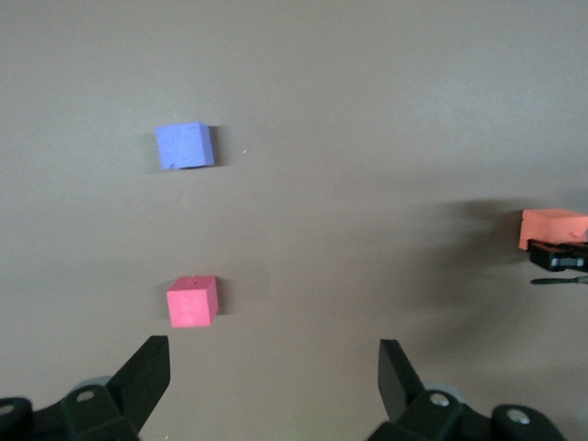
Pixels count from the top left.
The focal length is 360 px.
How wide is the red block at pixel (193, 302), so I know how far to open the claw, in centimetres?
7.4 centimeters.
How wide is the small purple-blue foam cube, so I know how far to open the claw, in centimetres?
7.1 centimeters.
